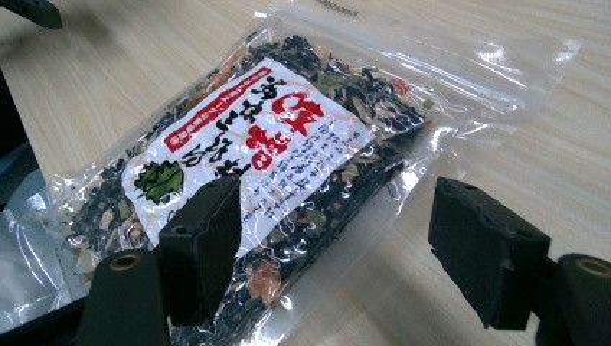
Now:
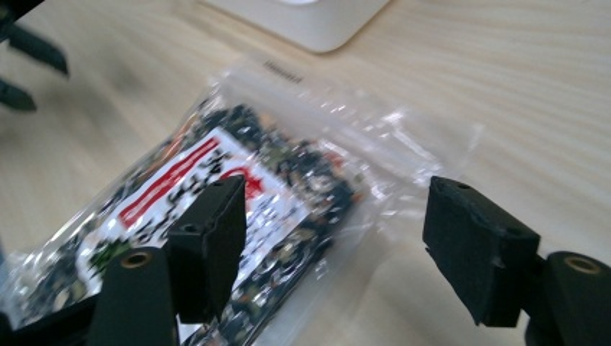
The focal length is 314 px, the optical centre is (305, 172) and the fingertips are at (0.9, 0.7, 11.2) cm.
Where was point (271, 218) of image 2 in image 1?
[332, 141]
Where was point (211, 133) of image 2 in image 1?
[261, 62]
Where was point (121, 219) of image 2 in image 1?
[167, 144]
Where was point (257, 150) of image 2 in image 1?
[313, 78]
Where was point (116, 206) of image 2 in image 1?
[160, 132]
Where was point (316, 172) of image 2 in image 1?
[380, 98]
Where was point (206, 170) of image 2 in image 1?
[259, 96]
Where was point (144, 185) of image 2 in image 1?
[191, 111]
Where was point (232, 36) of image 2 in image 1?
out of view
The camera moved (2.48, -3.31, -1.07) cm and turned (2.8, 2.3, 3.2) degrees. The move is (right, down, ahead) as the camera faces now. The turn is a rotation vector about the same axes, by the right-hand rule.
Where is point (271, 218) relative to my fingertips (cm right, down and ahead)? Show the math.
Match in image 1: (332, 141)
Lens distortion: small
Corrected for the turn = (332, 141) rotated by (-2.8, -2.3, -3.2) degrees = (318, 155)
Parallax in y = 155 − 218 = -63 px
Pixels from centre = 155 − 172 = -17 px
Depth = (focal length × move down − pixels from centre × move ahead) / parallax = (314 × (-3.31) − (-17) × (-1.07)) / (-63) = (-1039.34 − 18.19) / (-63) = -1057.53 / (-63) = 16.8 cm
Right of the camera = (x − centre x) × depth / focal length = (271 − 305) × 16.8 / 314 = -1.8 cm
Down from the camera = (y − centre y) × depth / focal length = (218 − 172) × 16.8 / 314 = 2.5 cm
Offset = (right, down, depth) − fingertips = (-1.8, 2.5, 16.8) − (0.9, 0.7, 11.2) = (-2.7, 1.8, 5.6) cm
If I closed now, would that point be between the fingertips? no
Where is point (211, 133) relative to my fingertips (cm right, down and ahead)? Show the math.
Match in image 1: (261, 62)
Lens distortion: small
Corrected for the turn = (261, 62) rotated by (-2.8, -2.3, -3.2) degrees = (243, 81)
Parallax in y = 81 − 133 = -52 px
Pixels from centre = 81 − 172 = -91 px
Depth = (focal length × move down − pixels from centre × move ahead) / parallax = (314 × (-3.31) − (-91) × (-1.07)) / (-52) = (-1039.34 − 97.37) / (-52) = -1136.71 / (-52) = 21.9 cm
Right of the camera = (x − centre x) × depth / focal length = (211 − 305) × 21.9 / 314 = -6.6 cm
Down from the camera = (y − centre y) × depth / focal length = (133 − 172) × 21.9 / 314 = -2.7 cm
Offset = (right, down, depth) − fingertips = (-6.6, -2.7, 21.9) − (0.9, 0.7, 11.2) = (-7.5, -3.4, 10.7) cm
If I closed now, would that point be between the fingertips? no
